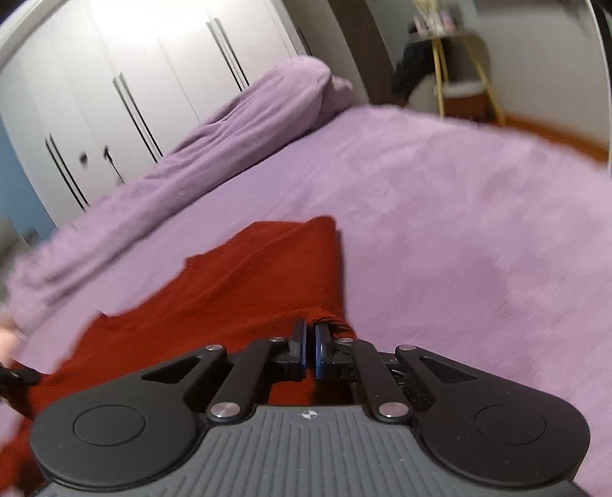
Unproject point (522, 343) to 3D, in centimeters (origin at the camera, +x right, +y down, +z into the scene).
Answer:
(10.6, 4.2, 10.9)

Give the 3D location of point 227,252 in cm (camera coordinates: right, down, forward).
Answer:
(-9.0, -0.7, 29.8)

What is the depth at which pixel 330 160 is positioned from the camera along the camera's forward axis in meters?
0.430

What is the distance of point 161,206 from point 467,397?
698mm

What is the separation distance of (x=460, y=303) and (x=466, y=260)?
0.038 meters

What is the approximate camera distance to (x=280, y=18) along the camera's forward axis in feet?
4.904

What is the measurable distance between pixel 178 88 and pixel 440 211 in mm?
2113

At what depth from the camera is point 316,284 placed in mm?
187

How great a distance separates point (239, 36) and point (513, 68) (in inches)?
73.33

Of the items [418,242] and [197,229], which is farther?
[197,229]

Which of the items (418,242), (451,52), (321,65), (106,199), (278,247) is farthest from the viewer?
(451,52)

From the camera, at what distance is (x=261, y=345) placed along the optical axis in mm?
95

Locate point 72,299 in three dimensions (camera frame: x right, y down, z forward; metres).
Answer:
(-0.650, 0.110, 0.566)

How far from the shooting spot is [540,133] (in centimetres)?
121.5

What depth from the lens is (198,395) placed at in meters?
0.065

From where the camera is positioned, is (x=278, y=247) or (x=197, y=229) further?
(x=197, y=229)

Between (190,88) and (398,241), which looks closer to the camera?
(398,241)

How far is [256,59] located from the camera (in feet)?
5.389

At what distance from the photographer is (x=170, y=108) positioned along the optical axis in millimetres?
1674

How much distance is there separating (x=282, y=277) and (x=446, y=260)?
0.119 meters

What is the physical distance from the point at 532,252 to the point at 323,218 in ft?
0.603

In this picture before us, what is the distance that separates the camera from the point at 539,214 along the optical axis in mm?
167

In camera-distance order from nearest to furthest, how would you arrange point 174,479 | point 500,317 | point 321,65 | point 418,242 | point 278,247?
1. point 174,479
2. point 500,317
3. point 418,242
4. point 278,247
5. point 321,65
